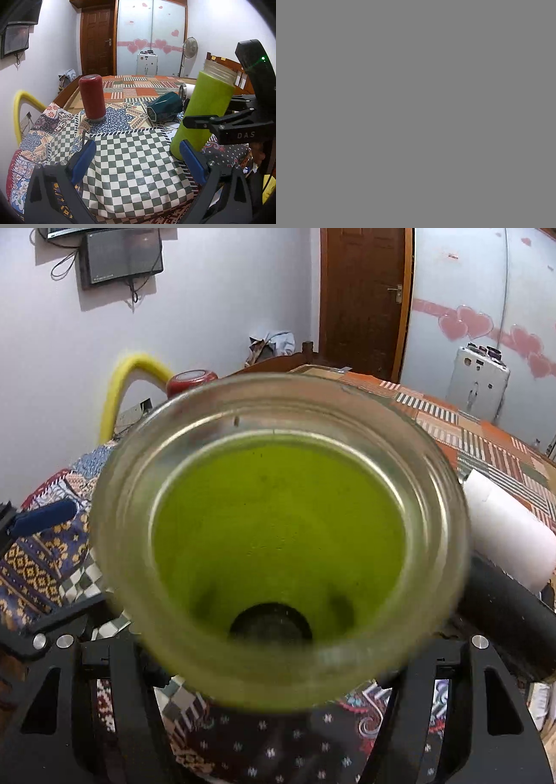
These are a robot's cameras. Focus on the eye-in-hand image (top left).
In reality, the dark teal cup near (163, 107) is 101 millimetres wide.
Of the lime-green cup near (205, 110) and the dark teal cup near (163, 107), the one with the larger depth is the dark teal cup.
